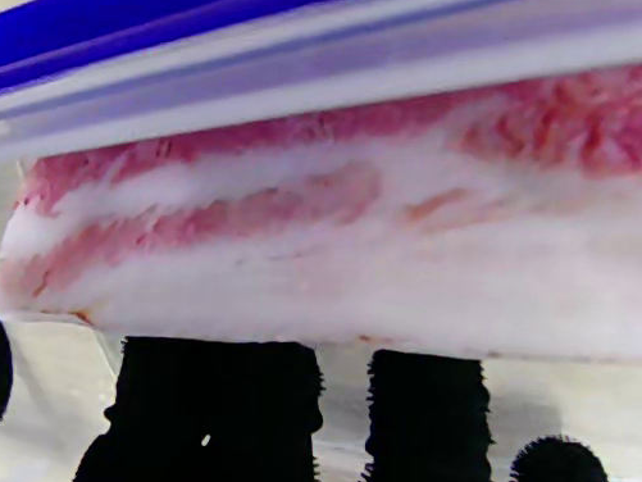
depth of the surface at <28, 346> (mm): 202
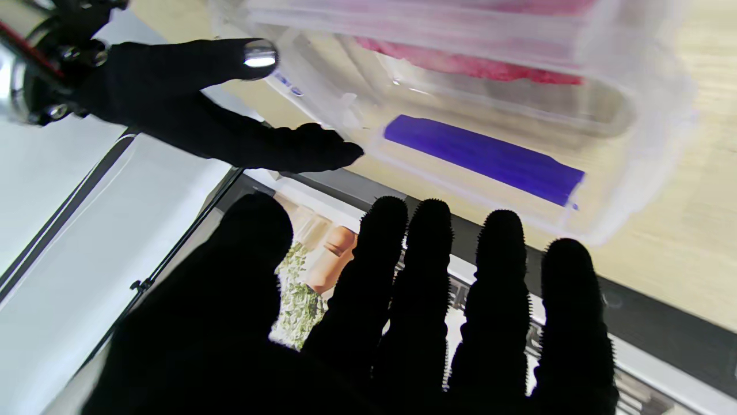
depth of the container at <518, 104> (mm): 197
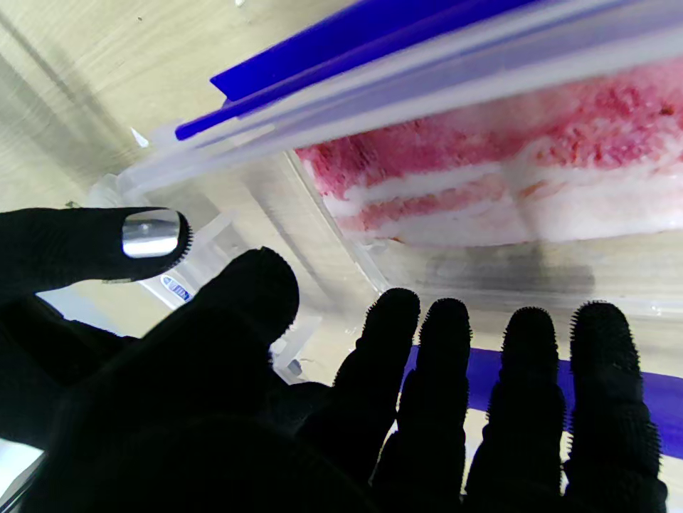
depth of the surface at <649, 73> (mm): 85
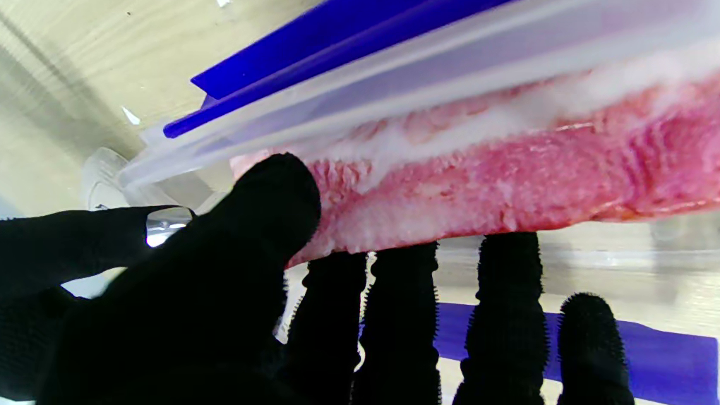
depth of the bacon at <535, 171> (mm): 90
